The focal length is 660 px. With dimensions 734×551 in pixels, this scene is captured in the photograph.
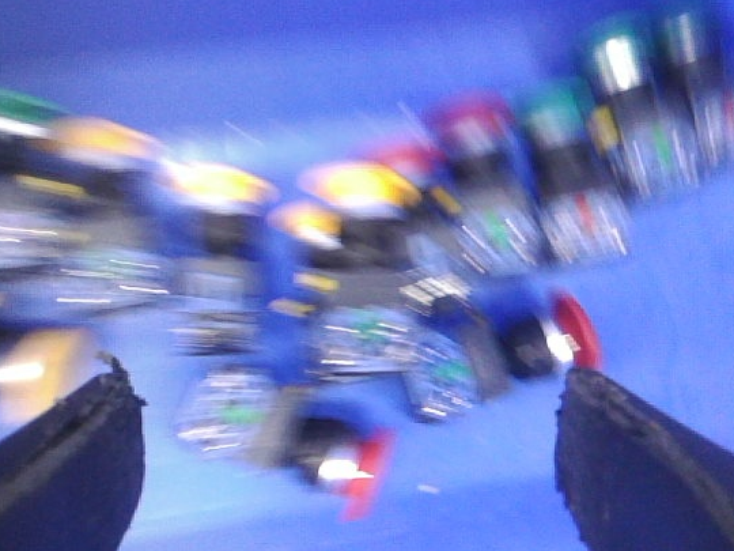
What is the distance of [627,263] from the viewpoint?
0.295m

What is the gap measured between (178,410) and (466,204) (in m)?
0.141

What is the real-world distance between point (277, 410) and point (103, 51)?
6.96 inches

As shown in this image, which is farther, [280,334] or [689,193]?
[689,193]

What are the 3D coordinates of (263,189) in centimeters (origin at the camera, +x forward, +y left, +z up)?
(28.4, 4.5, 3.7)

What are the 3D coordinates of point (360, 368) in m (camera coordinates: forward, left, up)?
(0.249, 0.002, -0.034)

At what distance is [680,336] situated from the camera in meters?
0.290

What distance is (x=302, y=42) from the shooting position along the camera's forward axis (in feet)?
0.991

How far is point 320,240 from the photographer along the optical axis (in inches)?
10.13

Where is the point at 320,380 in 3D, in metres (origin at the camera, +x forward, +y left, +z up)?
(0.262, 0.018, -0.041)

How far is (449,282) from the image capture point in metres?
0.259

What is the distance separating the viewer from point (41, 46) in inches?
11.20

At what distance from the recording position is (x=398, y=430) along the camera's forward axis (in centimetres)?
27.1

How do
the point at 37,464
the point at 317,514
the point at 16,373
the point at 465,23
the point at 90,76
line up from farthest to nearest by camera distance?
the point at 465,23 → the point at 90,76 → the point at 317,514 → the point at 16,373 → the point at 37,464

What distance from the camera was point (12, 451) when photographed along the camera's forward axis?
78 mm

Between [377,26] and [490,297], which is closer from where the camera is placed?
[490,297]

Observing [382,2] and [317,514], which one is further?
[382,2]

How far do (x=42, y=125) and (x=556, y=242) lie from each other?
0.208m

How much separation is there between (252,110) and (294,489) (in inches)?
6.35

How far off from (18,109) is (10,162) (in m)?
0.022

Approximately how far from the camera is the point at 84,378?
26.5cm

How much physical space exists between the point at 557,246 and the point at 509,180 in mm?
34

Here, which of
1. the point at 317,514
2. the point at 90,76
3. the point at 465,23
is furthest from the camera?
the point at 465,23
